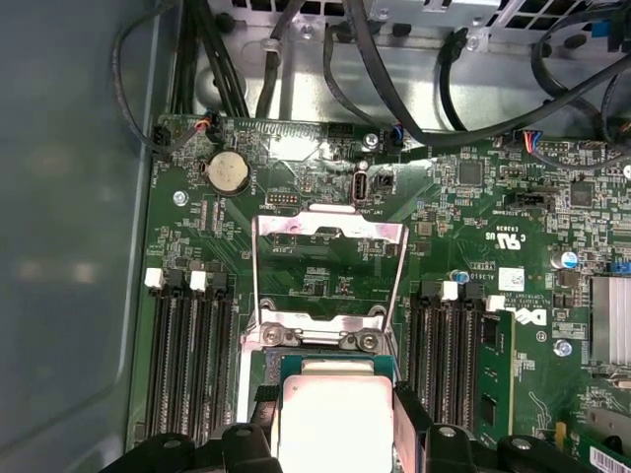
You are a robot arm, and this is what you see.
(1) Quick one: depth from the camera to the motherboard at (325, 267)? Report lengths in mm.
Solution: 195
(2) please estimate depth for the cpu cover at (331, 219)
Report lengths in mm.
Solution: 149
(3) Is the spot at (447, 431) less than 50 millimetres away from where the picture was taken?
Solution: no
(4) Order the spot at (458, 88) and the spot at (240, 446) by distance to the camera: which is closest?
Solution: spot at (240, 446)
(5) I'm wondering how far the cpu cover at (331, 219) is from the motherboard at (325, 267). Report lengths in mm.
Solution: 50
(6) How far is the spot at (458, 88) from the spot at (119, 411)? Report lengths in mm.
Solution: 242
